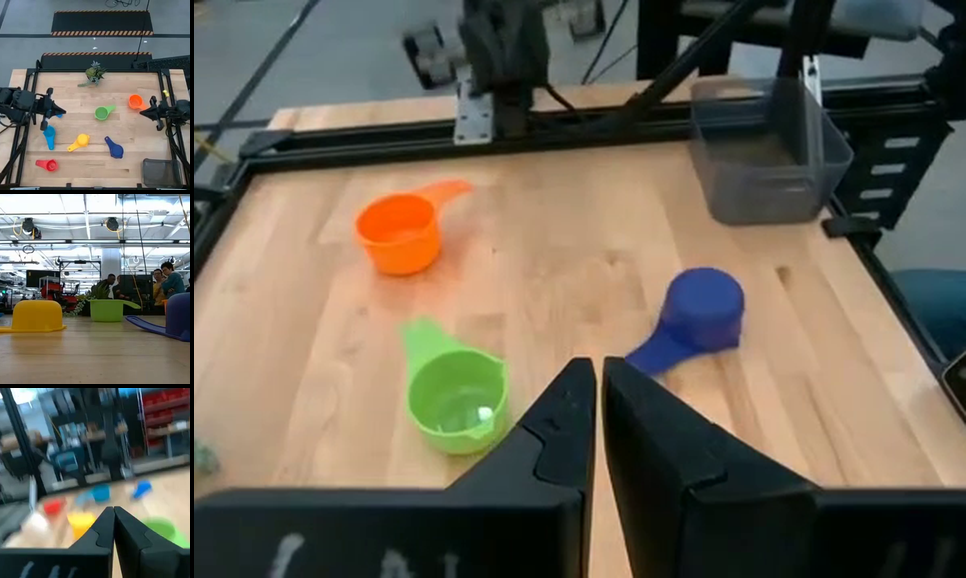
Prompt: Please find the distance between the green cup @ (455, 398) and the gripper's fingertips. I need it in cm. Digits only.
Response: 36.7

